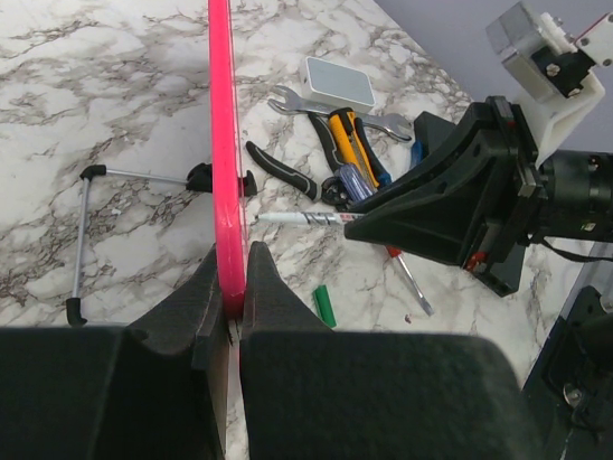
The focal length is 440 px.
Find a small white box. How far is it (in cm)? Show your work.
Pixel: (330, 84)
Endpoints: (300, 75), (372, 96)
Span in the image = sqrt((372 - 300)^2 + (96 - 75)^2) = 75 px
Real span ≈ 10.7 cm
Depth = focal length * real span / span in the image = 440 * 10.7 / 75 = 62.8 cm
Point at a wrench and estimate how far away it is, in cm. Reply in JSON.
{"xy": [393, 123], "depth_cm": 63.4}
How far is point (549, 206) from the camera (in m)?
0.26
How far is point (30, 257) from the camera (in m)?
0.36
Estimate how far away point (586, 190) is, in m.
0.25
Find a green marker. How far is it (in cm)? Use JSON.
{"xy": [322, 294], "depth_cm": 43.4}
